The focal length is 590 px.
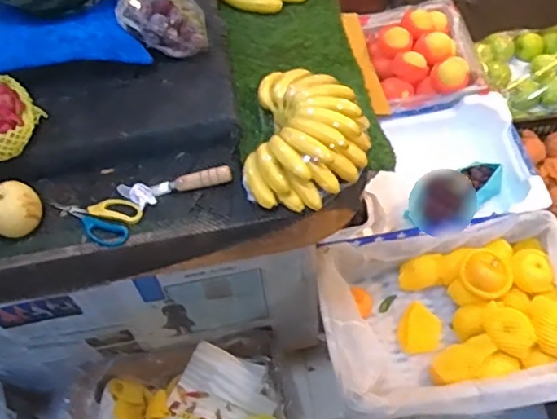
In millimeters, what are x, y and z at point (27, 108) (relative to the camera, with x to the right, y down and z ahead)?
(-378, -152, 906)

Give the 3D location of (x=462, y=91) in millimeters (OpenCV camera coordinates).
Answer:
(477, -304, 1520)

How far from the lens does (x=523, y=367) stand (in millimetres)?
1198

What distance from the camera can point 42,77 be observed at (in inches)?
37.46

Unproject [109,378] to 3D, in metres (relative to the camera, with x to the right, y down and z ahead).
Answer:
(-0.430, 0.430, 1.537)

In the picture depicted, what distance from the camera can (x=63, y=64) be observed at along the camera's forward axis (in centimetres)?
94.1

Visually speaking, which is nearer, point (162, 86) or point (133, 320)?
point (162, 86)

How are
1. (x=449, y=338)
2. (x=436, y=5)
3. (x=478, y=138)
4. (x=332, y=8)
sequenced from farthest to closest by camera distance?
(x=436, y=5) > (x=478, y=138) > (x=449, y=338) > (x=332, y=8)

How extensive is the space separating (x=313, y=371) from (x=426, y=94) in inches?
32.21

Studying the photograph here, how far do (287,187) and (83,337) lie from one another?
77.2 centimetres

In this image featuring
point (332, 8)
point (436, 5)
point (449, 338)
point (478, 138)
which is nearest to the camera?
point (332, 8)

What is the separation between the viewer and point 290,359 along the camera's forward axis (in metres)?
1.647

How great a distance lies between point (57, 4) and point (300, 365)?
3.748ft

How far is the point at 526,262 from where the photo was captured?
1259mm

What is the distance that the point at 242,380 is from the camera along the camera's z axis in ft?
4.795

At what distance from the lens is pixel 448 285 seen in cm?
133.5

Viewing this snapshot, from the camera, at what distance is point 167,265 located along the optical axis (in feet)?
3.188

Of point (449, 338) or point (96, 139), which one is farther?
point (449, 338)

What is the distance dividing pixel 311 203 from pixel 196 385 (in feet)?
2.582

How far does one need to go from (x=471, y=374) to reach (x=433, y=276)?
227 mm

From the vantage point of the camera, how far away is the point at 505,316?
3.930 ft

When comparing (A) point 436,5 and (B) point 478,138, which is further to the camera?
(A) point 436,5

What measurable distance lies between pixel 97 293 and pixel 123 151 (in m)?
0.425
